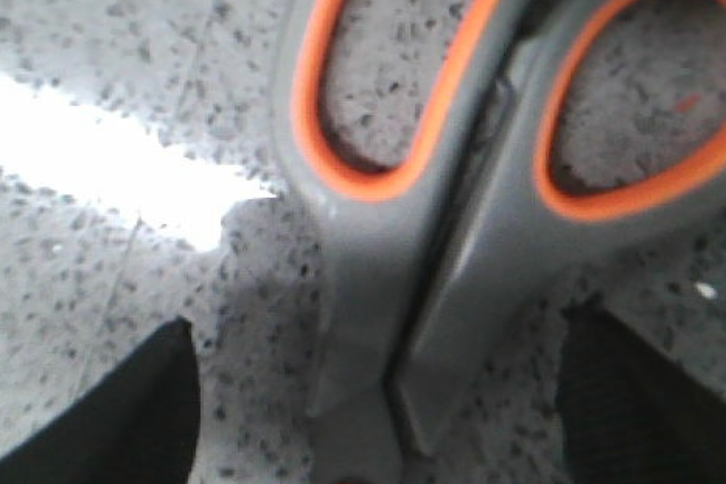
Q: Does the robot need to move its hand up or down, as its camera sees things, to point at the scissors at (425, 196)?
A: Go up.
